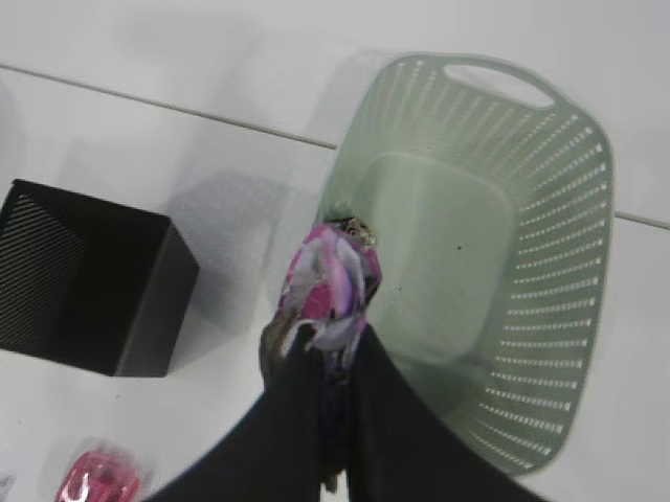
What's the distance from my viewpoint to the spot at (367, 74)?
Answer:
39.2 centimeters
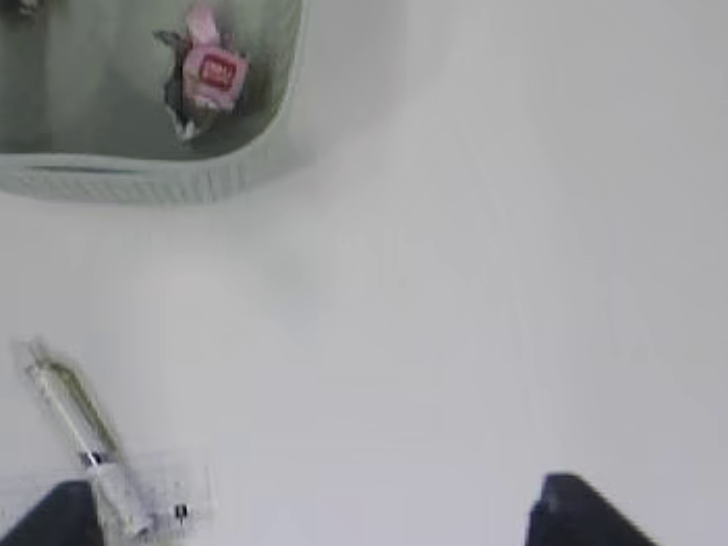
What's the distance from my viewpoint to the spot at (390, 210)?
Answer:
44.7 centimeters
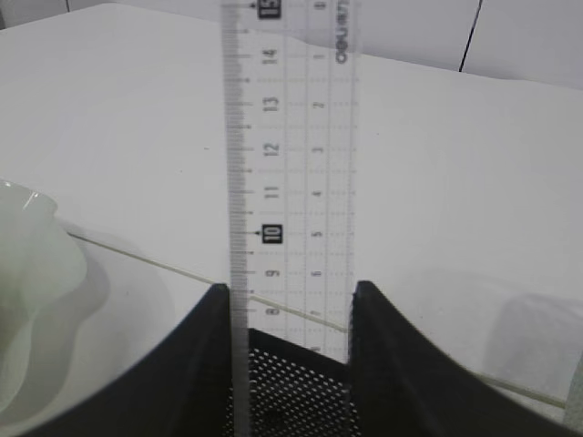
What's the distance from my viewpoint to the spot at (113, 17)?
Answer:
82.2 centimeters
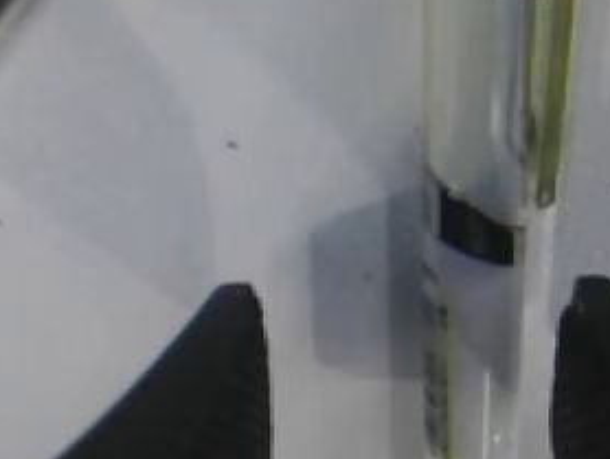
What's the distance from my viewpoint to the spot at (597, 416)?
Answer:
9.9 centimeters
